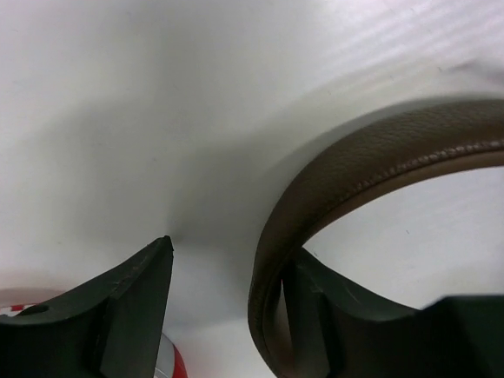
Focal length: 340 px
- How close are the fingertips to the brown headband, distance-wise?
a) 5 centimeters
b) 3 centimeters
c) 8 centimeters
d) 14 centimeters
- c
